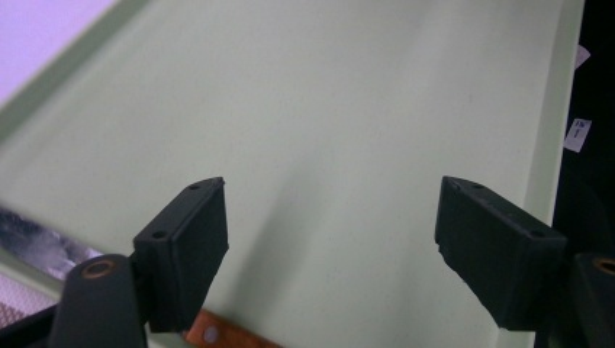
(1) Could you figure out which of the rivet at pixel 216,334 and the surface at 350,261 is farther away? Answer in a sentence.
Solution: It would be the surface at 350,261.
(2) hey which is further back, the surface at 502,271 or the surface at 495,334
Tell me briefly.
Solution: Looks like the surface at 495,334.
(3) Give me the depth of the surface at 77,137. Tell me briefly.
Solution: 0.156 meters or so.
